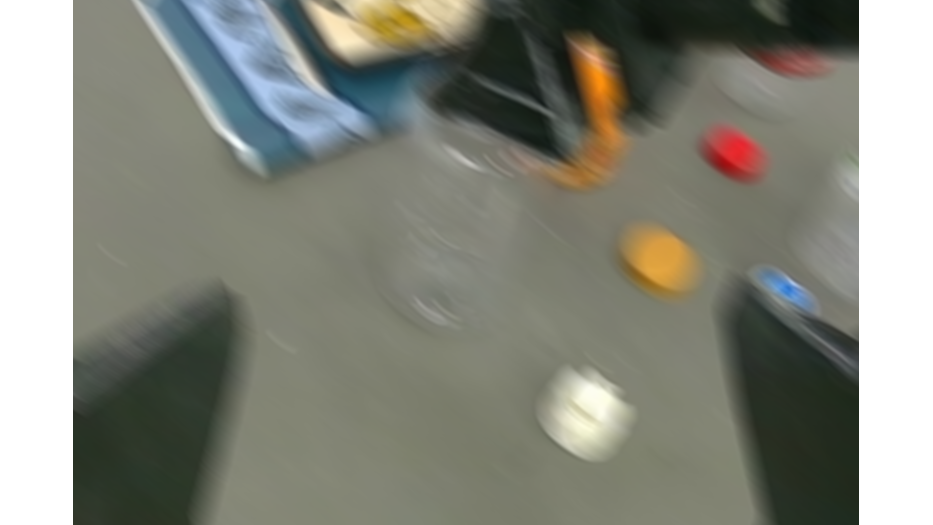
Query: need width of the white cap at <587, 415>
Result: 1.3 in.
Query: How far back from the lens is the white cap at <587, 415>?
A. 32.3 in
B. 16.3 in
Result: B. 16.3 in
